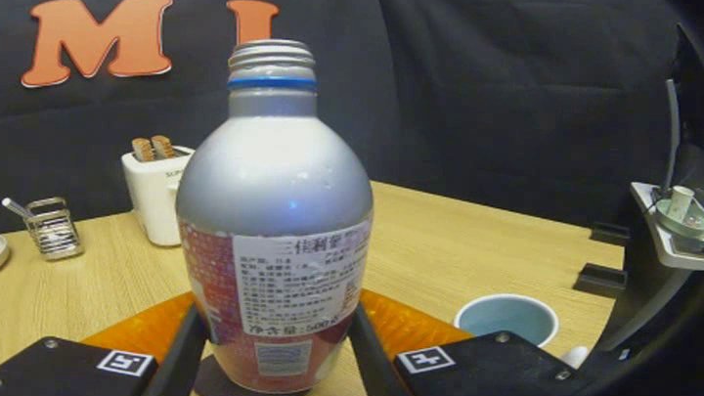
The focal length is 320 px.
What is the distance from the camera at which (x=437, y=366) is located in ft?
0.251

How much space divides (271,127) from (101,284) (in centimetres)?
36.4

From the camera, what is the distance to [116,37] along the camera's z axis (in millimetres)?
427

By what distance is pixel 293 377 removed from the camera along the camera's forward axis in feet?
0.386

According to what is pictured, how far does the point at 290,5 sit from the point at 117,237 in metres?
0.713

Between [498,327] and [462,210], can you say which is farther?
[462,210]

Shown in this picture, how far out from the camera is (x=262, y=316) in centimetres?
9.4

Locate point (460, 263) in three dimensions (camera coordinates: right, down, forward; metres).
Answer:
(0.139, 0.093, 0.382)

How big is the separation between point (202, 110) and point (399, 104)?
0.597m

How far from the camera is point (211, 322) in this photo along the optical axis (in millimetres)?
102

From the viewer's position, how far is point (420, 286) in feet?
1.114

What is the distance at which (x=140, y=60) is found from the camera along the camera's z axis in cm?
47.6

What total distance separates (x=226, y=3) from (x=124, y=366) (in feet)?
2.504

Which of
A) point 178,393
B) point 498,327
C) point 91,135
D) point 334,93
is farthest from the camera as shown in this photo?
point 334,93

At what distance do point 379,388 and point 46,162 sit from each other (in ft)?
2.269

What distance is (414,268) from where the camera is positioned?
0.374m

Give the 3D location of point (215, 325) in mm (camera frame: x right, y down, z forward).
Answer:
(-47, 55, 102)

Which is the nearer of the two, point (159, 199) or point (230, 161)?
point (230, 161)

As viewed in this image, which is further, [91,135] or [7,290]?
[91,135]

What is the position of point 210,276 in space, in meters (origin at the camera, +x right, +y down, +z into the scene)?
(-0.043, 0.029, 0.091)

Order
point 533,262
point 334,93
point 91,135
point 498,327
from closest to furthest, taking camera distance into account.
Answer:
point 498,327 → point 533,262 → point 91,135 → point 334,93

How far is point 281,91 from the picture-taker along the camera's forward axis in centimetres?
8.8

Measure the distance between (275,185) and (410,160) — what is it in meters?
0.933
